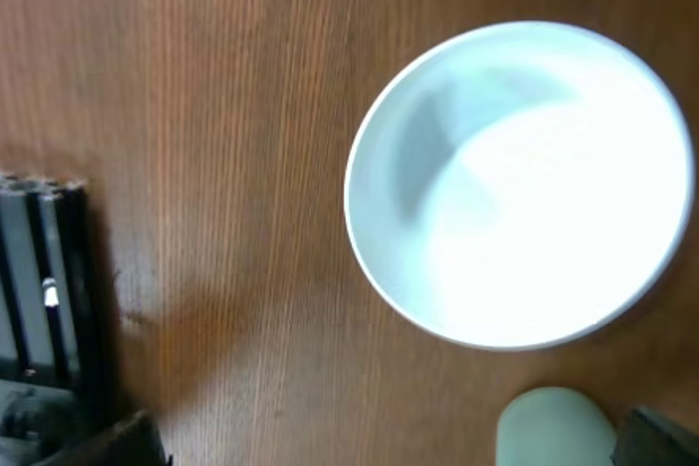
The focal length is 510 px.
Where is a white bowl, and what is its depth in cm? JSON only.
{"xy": [518, 174], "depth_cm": 22.4}
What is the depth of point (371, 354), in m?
0.269
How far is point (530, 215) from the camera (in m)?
0.231
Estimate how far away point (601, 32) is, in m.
0.199
